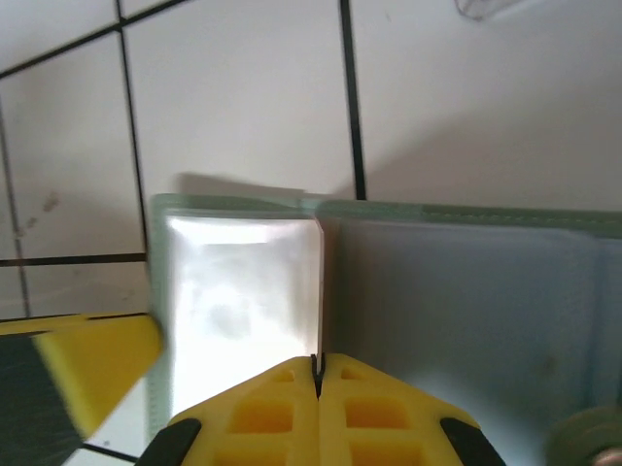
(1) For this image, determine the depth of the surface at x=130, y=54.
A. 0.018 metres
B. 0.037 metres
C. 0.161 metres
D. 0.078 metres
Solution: C
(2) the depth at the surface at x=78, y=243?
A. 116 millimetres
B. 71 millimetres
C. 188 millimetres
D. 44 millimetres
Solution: C
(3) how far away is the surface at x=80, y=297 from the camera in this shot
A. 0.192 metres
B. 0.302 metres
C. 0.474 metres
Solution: A
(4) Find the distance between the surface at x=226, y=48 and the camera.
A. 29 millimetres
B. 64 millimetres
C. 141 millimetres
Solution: C
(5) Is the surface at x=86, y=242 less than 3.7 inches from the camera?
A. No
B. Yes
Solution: A
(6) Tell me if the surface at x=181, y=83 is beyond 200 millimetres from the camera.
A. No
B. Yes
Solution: A
